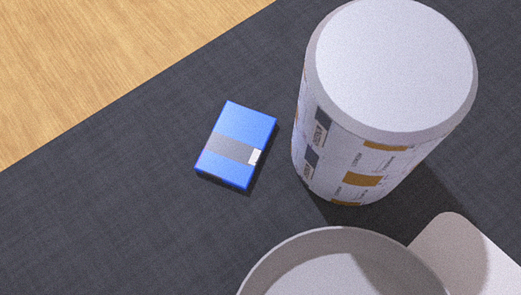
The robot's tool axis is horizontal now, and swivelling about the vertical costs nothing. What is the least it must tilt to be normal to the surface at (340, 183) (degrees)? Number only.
0
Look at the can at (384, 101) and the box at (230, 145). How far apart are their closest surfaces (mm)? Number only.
13
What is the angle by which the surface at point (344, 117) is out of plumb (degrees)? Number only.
45
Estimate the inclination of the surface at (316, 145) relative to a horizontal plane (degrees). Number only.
90
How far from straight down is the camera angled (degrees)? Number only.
21
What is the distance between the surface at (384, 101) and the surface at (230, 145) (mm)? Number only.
126
